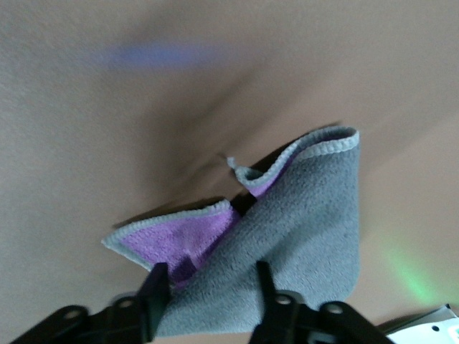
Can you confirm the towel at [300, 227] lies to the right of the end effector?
yes
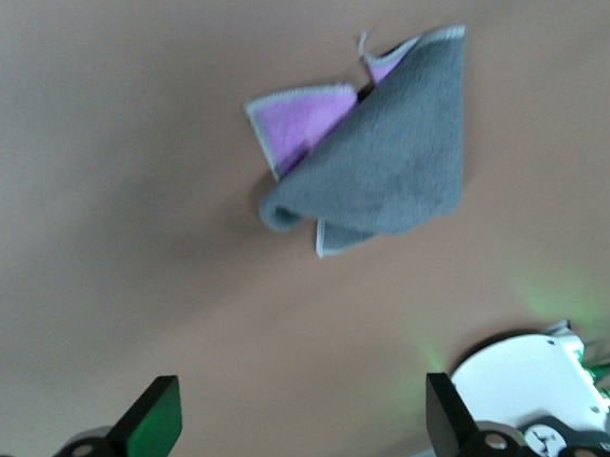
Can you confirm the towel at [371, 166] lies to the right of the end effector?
yes
